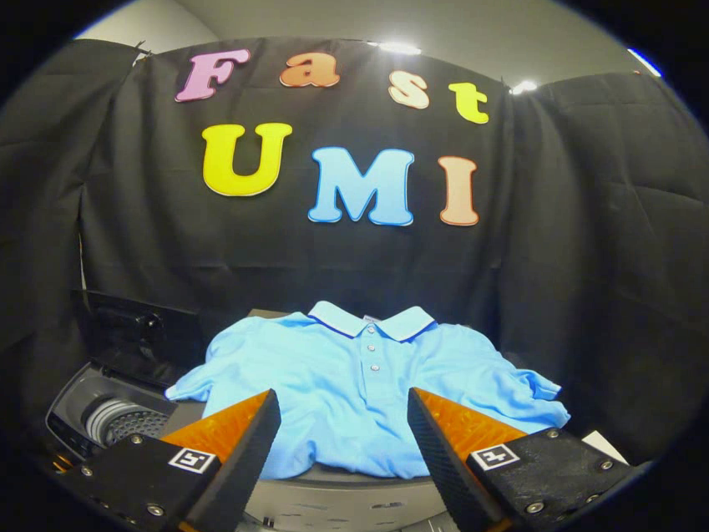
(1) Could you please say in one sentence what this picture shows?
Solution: A light blue polo shirt lies spread out in front of a two-fingered gripper, with a black curtain behind it bearing colourful letters that read "Fast UMI".
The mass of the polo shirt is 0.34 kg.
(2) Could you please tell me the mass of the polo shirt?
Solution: 0.34 kg
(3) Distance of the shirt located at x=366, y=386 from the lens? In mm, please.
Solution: 240
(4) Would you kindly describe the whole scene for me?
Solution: Seen through a wide-angle lens, a light blue collared shirt is laid out on a surface between two black and orange gripper fingers with square black-and-white markers. Behind it hangs a black curtain with colourful letters spelling "Fast UMI". At the lower left is a dark, open appliance with a ribbed round interior that looks like a small washing machine.
